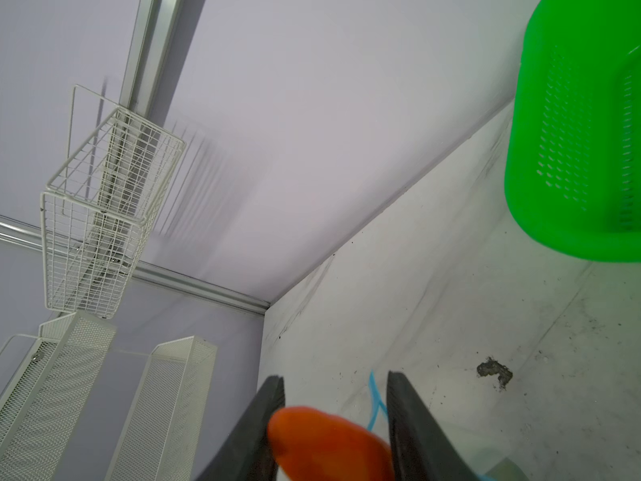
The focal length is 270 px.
Q: How far off is the orange carrot from whoever took this picture? Measure in m. Digits only.
A: 0.074
Q: Say how far the surface at [166, 310] is from the surface at [583, 22]. Measure in m. Digits only.
A: 0.806
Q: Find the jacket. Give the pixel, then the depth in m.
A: not in view
